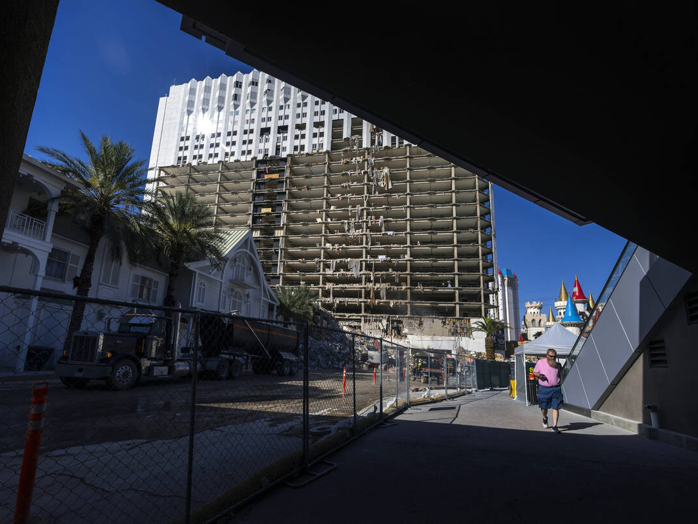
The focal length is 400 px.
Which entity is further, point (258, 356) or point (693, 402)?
point (258, 356)

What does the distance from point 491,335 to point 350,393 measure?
131ft

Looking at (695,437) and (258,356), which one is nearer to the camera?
(695,437)

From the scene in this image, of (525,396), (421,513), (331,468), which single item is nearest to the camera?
(421,513)

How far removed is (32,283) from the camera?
19.7m

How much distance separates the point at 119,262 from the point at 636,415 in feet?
74.5

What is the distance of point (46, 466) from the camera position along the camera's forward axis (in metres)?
5.61

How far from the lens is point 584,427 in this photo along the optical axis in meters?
9.47

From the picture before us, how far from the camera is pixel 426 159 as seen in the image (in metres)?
79.4

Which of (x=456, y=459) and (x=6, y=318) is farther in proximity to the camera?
(x=6, y=318)

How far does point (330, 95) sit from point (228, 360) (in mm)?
16014

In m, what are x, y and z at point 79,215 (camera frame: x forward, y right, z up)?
(19.33, -12.55, 2.17)

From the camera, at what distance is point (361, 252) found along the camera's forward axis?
259 feet

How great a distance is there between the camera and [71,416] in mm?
9875

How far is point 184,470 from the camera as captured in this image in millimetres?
5552

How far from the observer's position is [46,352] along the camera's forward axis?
1269 cm

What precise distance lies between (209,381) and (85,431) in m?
9.58

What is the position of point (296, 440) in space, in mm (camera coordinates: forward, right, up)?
(7159, -925, -3147)

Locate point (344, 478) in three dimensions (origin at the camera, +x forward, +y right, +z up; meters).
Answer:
(4.96, -0.05, -2.66)

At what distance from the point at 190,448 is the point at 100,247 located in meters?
24.1

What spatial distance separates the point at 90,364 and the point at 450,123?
12.6 m

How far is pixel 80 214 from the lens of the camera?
1935 centimetres

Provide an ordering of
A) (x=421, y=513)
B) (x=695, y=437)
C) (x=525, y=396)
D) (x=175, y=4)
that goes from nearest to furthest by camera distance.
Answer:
1. (x=175, y=4)
2. (x=421, y=513)
3. (x=695, y=437)
4. (x=525, y=396)
